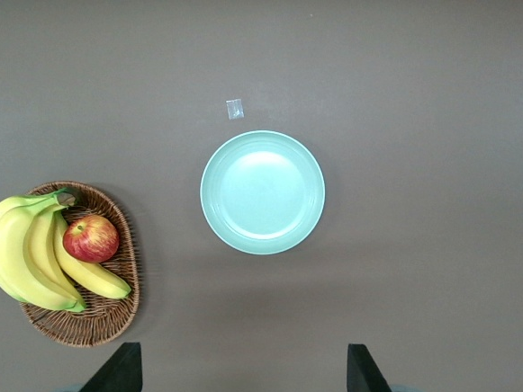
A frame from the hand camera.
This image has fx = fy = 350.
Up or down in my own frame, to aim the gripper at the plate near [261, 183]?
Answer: up
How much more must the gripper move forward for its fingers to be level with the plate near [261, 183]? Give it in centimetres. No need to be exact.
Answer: 42 centimetres
